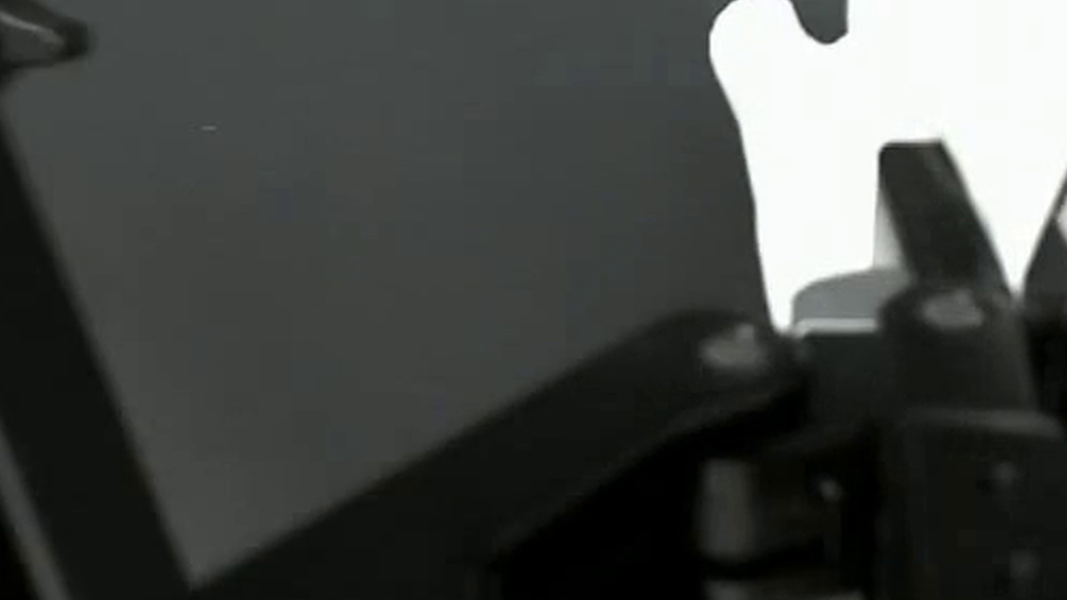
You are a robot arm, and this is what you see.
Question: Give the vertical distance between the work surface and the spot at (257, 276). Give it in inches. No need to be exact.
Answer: 0 inches.

